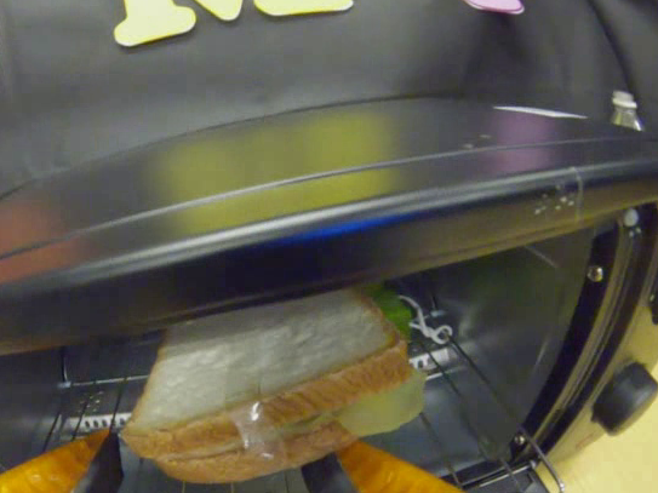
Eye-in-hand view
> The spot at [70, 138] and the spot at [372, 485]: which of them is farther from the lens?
spot at [70, 138]
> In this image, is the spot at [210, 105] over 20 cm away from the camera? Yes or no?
yes
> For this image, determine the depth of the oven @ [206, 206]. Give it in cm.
7.3
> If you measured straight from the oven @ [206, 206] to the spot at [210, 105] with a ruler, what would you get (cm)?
44.2
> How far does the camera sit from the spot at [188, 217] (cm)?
6.8
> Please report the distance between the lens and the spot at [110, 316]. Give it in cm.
5.6
